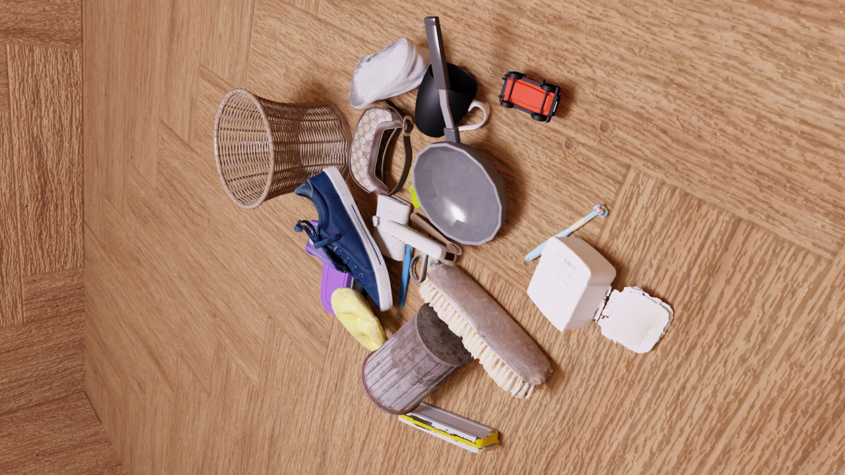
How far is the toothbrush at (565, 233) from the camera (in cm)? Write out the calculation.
Edges: (524, 257), (606, 207)
Real size parallel to the image plane ≈ 13.8 cm
Size in the image = sqrt((606 - 524)^2 + (257 - 207)^2) = 96 px
Focal length ≈ 610 px
Depth = focal length * real size / size in the image = 610 * 13.8 / 96 = 87.7 cm
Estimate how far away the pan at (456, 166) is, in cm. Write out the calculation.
Edges: (424, 18), (503, 220)
Real size parallel to the image plane ≈ 32.6 cm
Size in the image = sqrt((503 - 424)^2 + (220 - 18)^2) = 217 px
Depth = focal length * real size / size in the image = 610 * 32.6 / 217 = 91.6 cm
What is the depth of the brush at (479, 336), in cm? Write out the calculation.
Edges: (428, 266), (539, 385)
Real size parallel to the image plane ≈ 25.9 cm
Size in the image = sqrt((539 - 428)^2 + (385 - 266)^2) = 163 px
Depth = focal length * real size / size in the image = 610 * 25.9 / 163 = 96.9 cm
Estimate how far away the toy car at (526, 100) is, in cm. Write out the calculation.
Edges: (501, 87), (557, 106)
Real size parallel to the image plane ≈ 8.4 cm
Size in the image = sqrt((557 - 501)^2 + (106 - 87)^2) = 59 px
Depth = focal length * real size / size in the image = 610 * 8.4 / 59 = 86.8 cm
